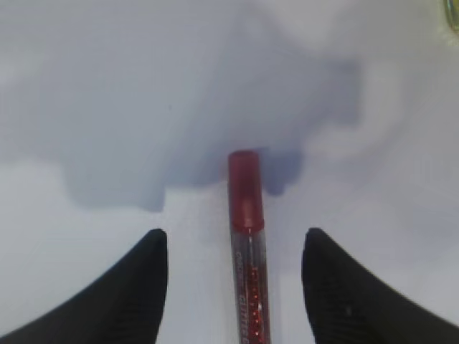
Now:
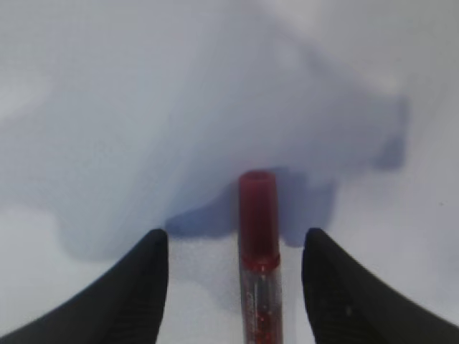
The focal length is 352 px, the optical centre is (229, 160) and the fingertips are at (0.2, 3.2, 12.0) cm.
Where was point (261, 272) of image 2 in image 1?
[248, 234]
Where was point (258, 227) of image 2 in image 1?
[245, 196]
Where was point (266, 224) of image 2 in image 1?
[251, 194]
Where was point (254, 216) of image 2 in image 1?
[241, 188]
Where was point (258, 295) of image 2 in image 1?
[246, 253]
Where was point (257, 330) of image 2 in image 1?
[246, 283]
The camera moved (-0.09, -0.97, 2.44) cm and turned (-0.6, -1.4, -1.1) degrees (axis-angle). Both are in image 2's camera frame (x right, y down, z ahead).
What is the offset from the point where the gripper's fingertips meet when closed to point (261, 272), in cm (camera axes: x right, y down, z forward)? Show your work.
Same point in image 1: (248, 234)
Lens distortion: small
Corrected for the turn = (248, 234) rotated by (0.6, 1.4, 1.1) degrees = (255, 231)
Disparity in y = 231 - 272 = -41 px
Pixels from centre = 231 - 160 = 71 px
Depth = (focal length × move down - pixels from centre × move ahead) / disparity = (352 × (-0.97) - 71 × 2.44) / (-41) = (-341.44 - 173.24) / (-41) = -514.68 / (-41) = 12.6 cm
Right of the camera = (x - centre x) × depth / focal length = (261 - 229) × 12.6 / 352 = 1.1 cm
Down from the camera = (y - centre y) × depth / focal length = (272 - 160) × 12.6 / 352 = 4.0 cm
From the fingertips = (right, down, depth) - fingertips = (1.1, 4.0, 12.6) - (0.2, 3.2, 12.0) = (0.9, 0.8, 0.6) cm
Is that point where the fingertips would close? yes
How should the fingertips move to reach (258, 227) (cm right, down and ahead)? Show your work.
Same point in image 1: (245, 196)
Lens distortion: small
Corrected for the turn = (245, 196) rotated by (0.6, 1.4, 1.1) degrees = (253, 193)
Disparity in y = 193 - 227 = -34 px
Pixels from centre = 193 - 160 = 33 px
Depth = (focal length × move down - pixels from centre × move ahead) / disparity = (352 × (-0.97) - 33 × 2.44) / (-34) = (-341.44 - 80.52) / (-34) = -421.96 / (-34) = 12.4 cm
Right of the camera = (x - centre x) × depth / focal length = (258 - 229) × 12.4 / 352 = 1.0 cm
Down from the camera = (y - centre y) × depth / focal length = (227 - 160) × 12.4 / 352 = 2.4 cm
From the fingertips = (right, down, depth) - fingertips = (1.0, 2.4, 12.4) - (0.2, 3.2, 12.0) = (0.8, -0.8, 0.4) cm
Is that point where the fingertips would close? maybe
